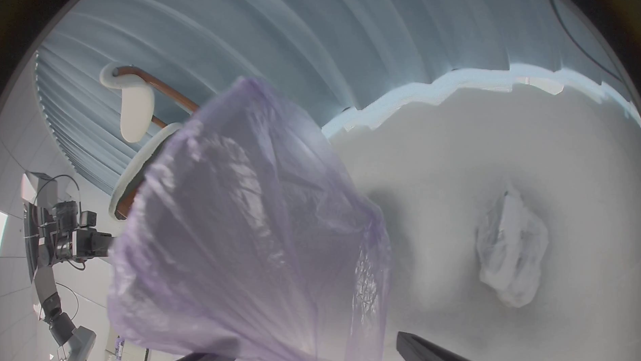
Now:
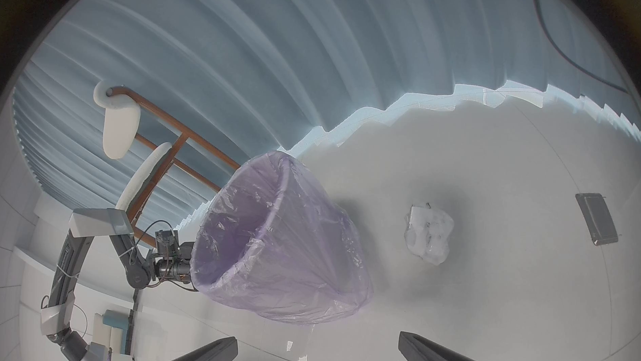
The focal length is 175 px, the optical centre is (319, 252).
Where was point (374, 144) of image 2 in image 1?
[420, 123]
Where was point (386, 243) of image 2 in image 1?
[439, 260]
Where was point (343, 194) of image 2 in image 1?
[377, 183]
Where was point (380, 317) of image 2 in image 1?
out of view
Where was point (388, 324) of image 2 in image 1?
out of view
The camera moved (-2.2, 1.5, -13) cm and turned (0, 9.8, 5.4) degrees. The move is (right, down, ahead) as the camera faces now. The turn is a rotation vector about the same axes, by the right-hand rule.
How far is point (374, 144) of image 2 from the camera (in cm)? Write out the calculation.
In image 1: (420, 123)
Lens distortion: too large to triangulate
Depth by eye ≈ 47.6 cm
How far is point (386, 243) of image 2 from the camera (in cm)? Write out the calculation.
In image 1: (439, 260)
Lens distortion: too large to triangulate
Depth by eye ≈ 34.8 cm
